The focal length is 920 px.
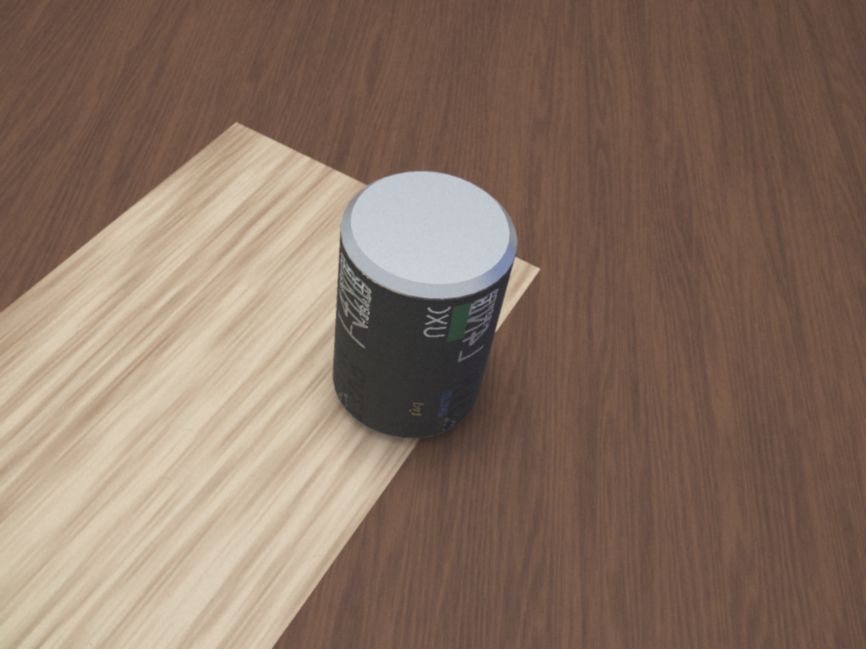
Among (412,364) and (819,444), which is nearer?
(412,364)

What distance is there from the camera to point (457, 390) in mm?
419

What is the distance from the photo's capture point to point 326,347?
472mm

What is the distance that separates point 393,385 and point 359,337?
28 mm

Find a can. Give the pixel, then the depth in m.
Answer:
[418, 301], 0.362 m

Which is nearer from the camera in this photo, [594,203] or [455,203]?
[455,203]

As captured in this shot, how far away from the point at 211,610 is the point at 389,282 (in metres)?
0.154

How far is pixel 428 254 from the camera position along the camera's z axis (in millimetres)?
369

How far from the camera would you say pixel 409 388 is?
40.6cm

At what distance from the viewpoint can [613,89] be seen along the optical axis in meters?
0.647

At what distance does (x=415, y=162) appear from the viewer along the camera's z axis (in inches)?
22.53

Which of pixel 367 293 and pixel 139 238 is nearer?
pixel 367 293

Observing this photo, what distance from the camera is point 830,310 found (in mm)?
532

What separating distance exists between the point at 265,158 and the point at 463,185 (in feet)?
0.661

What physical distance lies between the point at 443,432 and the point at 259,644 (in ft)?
0.423

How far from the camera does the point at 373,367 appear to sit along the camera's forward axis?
0.403 meters

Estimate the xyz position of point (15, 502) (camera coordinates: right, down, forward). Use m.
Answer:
(-0.181, 0.077, 0.399)

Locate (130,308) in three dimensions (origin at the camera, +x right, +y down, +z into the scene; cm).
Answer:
(-15.6, -0.8, 47.3)
